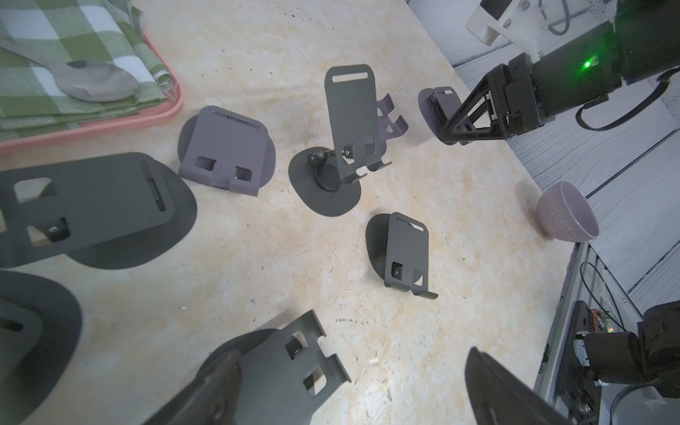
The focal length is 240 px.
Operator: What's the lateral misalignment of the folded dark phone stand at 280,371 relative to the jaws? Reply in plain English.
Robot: The side-to-side move that centers the gripper on the folded dark phone stand at 280,371 is 4.7 cm to the left.
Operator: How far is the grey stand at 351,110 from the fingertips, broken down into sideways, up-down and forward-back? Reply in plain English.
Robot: For the jaws to reach the grey stand at 351,110, they need to travel 0.3 cm to the right, 7.9 cm up and 15.1 cm forward.
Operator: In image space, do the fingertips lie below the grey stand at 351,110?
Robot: Yes.
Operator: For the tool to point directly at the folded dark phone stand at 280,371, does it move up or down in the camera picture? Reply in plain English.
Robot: To point straight at the folded dark phone stand at 280,371, the robot's hand shifts in its camera picture down.
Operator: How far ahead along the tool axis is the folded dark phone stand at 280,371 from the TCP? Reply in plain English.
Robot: The approach depth from the fingertips to the folded dark phone stand at 280,371 is about 4.1 cm.
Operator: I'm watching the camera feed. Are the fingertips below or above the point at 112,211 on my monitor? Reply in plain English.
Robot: In the image, the fingertips are below the point at 112,211.
